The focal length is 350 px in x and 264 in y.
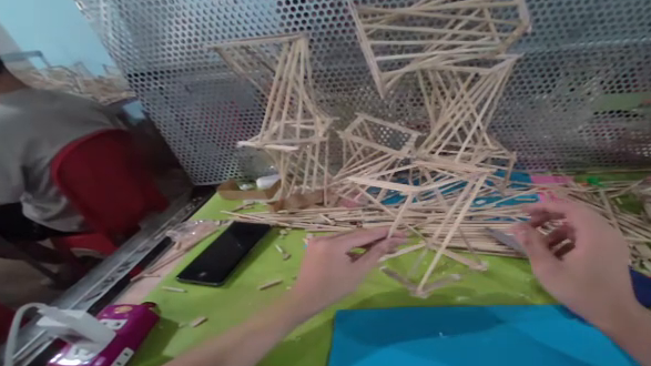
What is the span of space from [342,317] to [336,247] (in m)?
0.126

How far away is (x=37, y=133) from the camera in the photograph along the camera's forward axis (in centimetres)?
122.3

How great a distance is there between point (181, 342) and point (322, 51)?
57.4 cm

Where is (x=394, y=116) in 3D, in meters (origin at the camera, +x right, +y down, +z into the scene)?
(0.126, -0.152, 0.673)

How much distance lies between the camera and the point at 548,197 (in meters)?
0.551

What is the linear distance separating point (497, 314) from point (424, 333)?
8.8 cm

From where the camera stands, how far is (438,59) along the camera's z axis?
0.477m

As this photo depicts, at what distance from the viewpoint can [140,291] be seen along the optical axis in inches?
18.61

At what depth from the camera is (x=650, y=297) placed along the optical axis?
30.4cm

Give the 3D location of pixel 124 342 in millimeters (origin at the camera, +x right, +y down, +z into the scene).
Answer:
(-215, 223, 352)

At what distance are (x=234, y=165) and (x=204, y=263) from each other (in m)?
0.382

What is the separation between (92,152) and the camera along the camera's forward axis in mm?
1390

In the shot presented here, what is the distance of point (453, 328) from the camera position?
323 mm

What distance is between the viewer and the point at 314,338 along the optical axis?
0.340 meters

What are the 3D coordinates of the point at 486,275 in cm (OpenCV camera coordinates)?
(19.8, 14.9, 39.1)

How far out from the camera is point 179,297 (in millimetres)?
449
